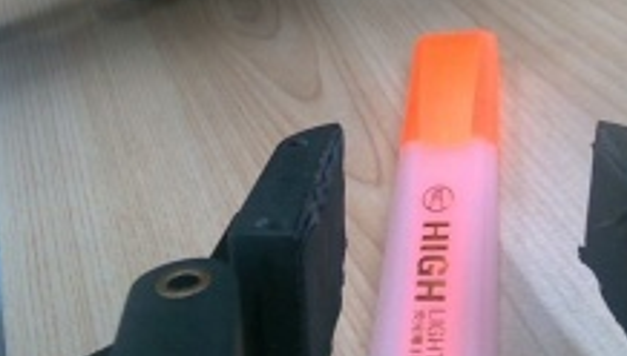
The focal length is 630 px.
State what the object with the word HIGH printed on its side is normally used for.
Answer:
It is normally used for marking text in a bright colour so that it stands out.
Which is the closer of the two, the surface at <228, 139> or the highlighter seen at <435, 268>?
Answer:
highlighter seen at <435, 268>
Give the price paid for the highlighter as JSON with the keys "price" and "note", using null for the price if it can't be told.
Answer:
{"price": null, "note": "The photo doesn't show what was paid for the highlighter, so I can't tell."}
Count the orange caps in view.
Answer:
Just one
